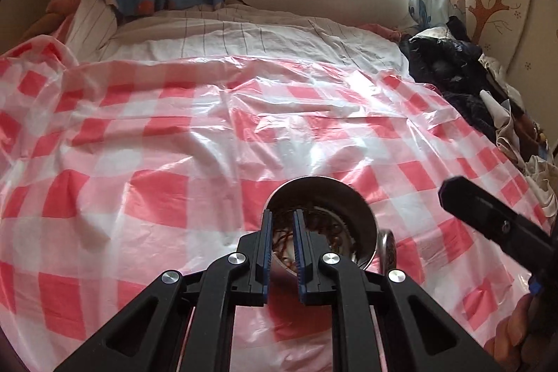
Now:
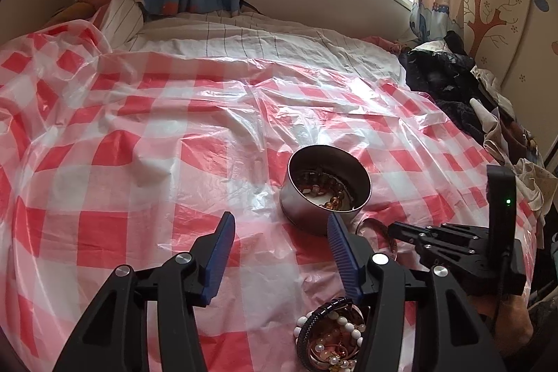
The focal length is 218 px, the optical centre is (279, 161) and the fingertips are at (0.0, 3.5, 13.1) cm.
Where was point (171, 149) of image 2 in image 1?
[118, 195]
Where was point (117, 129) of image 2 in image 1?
[65, 168]
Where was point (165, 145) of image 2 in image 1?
[112, 188]
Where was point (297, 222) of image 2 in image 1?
[279, 282]
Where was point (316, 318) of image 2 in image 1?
out of view
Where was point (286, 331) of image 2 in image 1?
out of view
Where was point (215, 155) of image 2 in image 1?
[172, 197]
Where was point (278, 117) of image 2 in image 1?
[257, 131]
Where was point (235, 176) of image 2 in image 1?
[198, 224]
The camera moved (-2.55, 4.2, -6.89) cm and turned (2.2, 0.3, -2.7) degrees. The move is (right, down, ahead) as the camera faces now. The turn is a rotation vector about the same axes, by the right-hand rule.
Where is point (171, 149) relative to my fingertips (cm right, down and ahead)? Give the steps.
Same point in image 1: (118, 195)
Lens distortion: too large to triangulate
Estimated depth ≈ 21.3 cm
Right of the camera ≈ -11.6 cm
Down from the camera ≈ -1.3 cm
Offset = (right, down, depth) - fingertips = (-11.6, -1.3, 21.3) - (0.0, 3.5, 13.1) = (-11.6, -4.8, 8.2) cm
Between the fingers? no
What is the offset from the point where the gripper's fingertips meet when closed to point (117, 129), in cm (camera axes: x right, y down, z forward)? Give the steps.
Same point in image 1: (65, 168)
Lens distortion: too large to triangulate
Estimated depth ≈ 21.4 cm
Right of the camera ≈ -20.3 cm
Down from the camera ≈ -4.0 cm
Offset = (right, down, depth) - fingertips = (-20.3, -4.0, 21.4) - (0.0, 3.5, 13.1) = (-20.3, -7.5, 8.3) cm
Between the fingers? no
